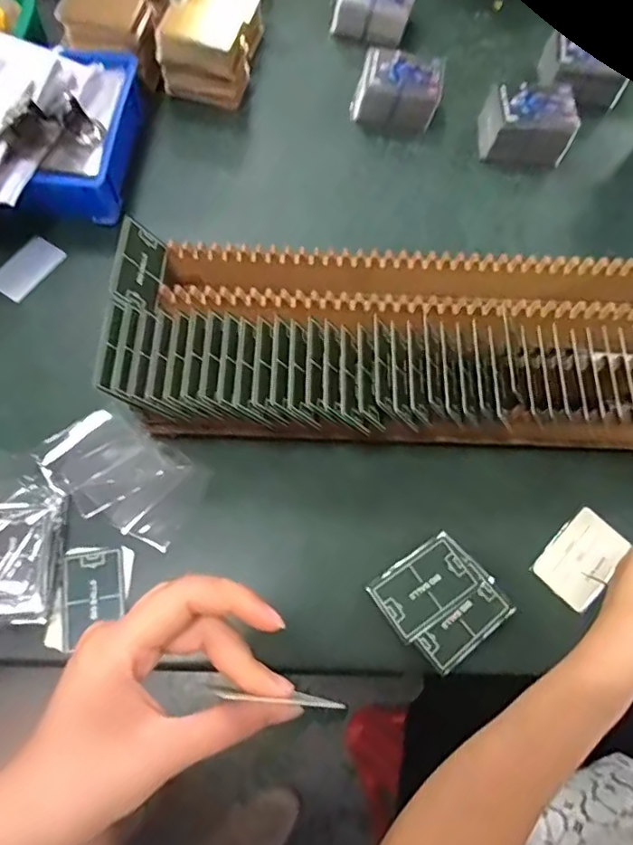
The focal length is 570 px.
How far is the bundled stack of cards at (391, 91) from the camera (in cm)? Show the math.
Endpoints: (357, 83), (439, 104)
True size: about 10.4 cm
Size in the image = sqrt((439 - 357)^2 + (104 - 83)^2) = 85 px
Distance = focal length * true size / size in the image = 570 * 10.4 / 85 = 69.7 cm
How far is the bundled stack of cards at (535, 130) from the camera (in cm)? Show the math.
Endpoints: (477, 124), (580, 124)
True size: about 12.5 cm
Size in the image = 580 - 477 = 103 px
Distance = focal length * true size / size in the image = 570 * 12.5 / 103 = 69.2 cm
